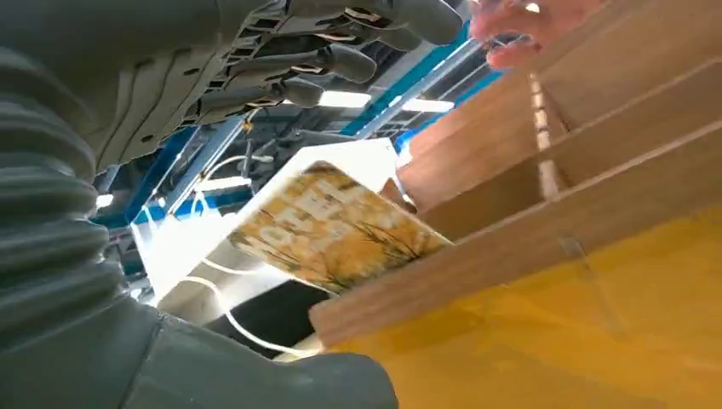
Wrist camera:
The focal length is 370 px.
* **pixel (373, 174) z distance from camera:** 54.8cm
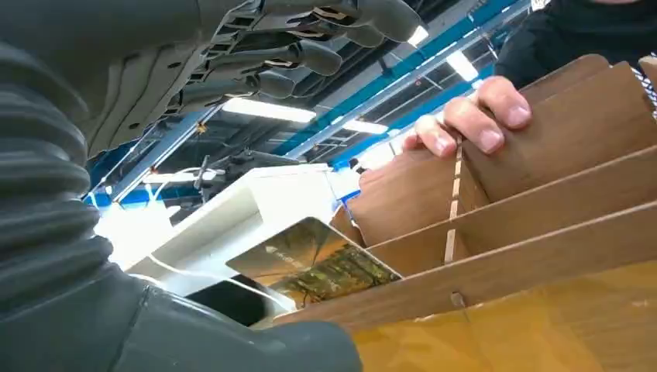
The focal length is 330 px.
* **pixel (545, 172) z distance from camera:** 19.3cm
